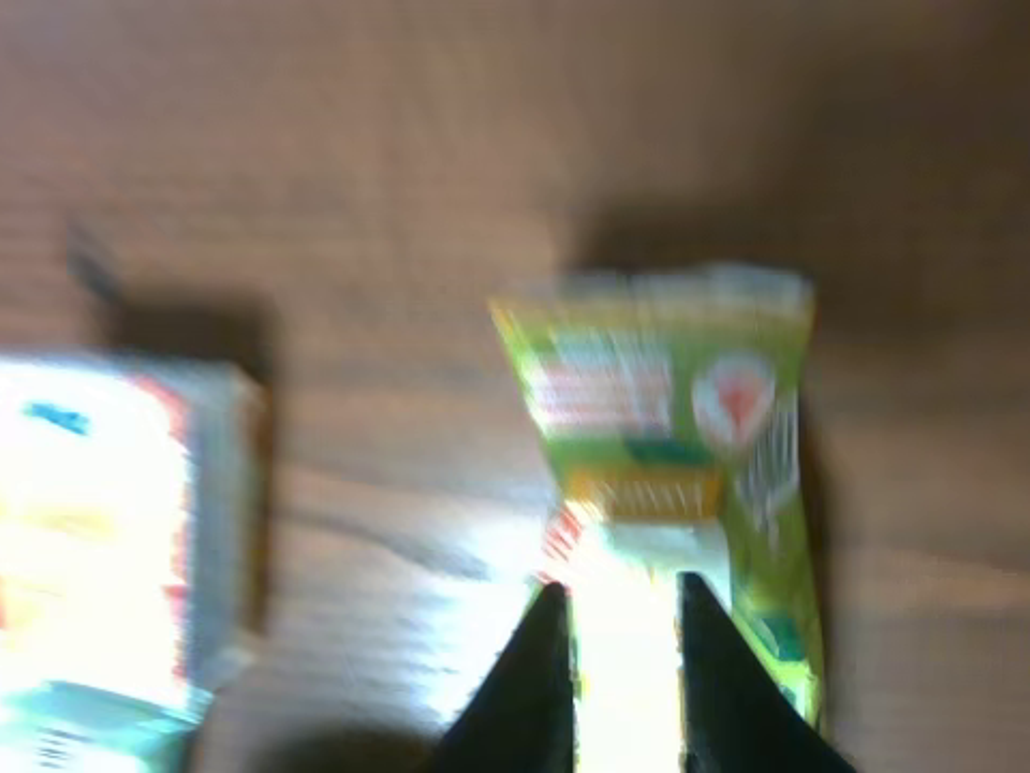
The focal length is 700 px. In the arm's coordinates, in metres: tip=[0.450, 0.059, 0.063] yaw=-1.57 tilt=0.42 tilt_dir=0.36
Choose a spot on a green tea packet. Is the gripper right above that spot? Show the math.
Green tea packet: pixel (655, 357)
Spot straight below the gripper: (654, 524)
Error right in the picture ≈ 0.004 m
Error up in the picture ≈ 0.039 m
Picture right, in the arm's axes = (cos(yaw), sin(yaw)) = (cos(-1.57), sin(-1.57)) = (0.001, -1.000)
Picture up, in the arm's axes = (-sin(yaw), cos(yaw)) = (1.000, 0.001)
Move = error right × picture right + error up × picture up = 0.004 × (0.001, -1.000) + 0.039 × (1.000, 0.001) = (0.039, -0.004) m
Target = tip + move = (0.450, 0.059) + (0.039, -0.004) = (0.489, 0.055) m
Length of the move = √(0.039² + (-0.004)²) = 0.039 m
Lined up (within 0.02 m)? 0.039 ≥ 0.02, so no
